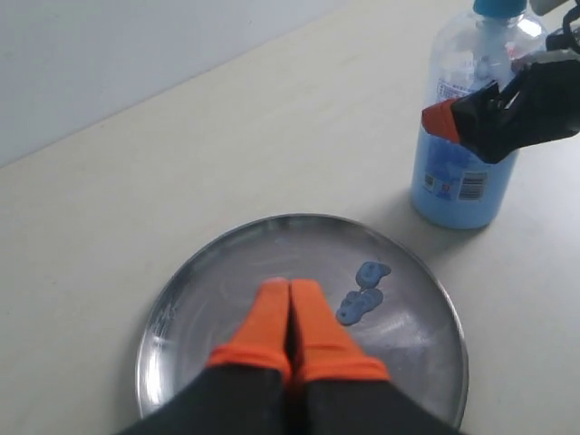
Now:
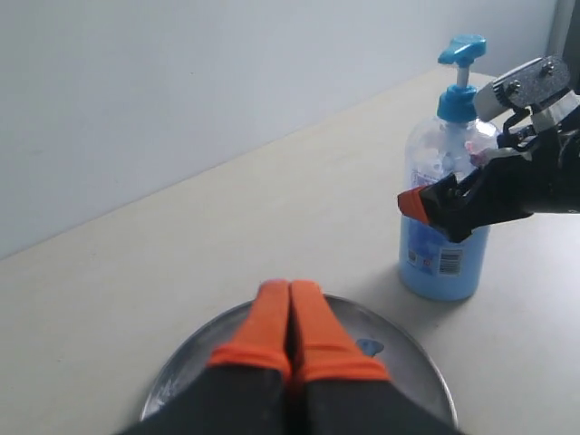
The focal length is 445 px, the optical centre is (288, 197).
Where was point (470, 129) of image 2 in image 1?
[512, 27]
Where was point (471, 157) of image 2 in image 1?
[512, 62]
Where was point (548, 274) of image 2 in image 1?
[578, 198]
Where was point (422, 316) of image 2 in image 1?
[435, 243]
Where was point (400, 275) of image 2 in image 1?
[412, 202]
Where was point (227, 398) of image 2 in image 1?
on the gripper
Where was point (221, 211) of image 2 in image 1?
[219, 125]
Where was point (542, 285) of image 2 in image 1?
[570, 211]
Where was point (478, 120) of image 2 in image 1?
[522, 16]
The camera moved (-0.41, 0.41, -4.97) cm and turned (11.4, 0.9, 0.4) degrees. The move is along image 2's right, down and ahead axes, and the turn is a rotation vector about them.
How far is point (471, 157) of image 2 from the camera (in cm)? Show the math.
Match in image 1: (512, 62)
Lens distortion: small
Without the rotation = (512, 62) rotated by (-11.4, -0.9, -0.4) degrees = (494, 154)
Disparity in x = 494 − 471 = 23 px
Pixels from centre = 494 − 288 = 206 px
Depth = (focal length × move right − pixels from centre × move ahead) / disparity = (445 × (-0.41) − 206 × (-4.97)) / 23 = (-182.45 − (-1023.82)) / 23 = 841.37 / 23 = 36.6 cm
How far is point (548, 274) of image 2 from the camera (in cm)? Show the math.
Match in image 1: (578, 198)
Lens distortion: small
Without the rotation = (578, 198) rotated by (-11.4, -0.9, -0.4) degrees = (574, 285)
Disparity in x = 574 − 548 = 26 px
Pixels from centre = 574 − 288 = 286 px
Depth = (focal length × move right − pixels from centre × move ahead) / disparity = (445 × (-0.41) − 286 × (-4.97)) / 26 = (-182.45 − (-1421.42)) / 26 = 1238.97 / 26 = 47.7 cm
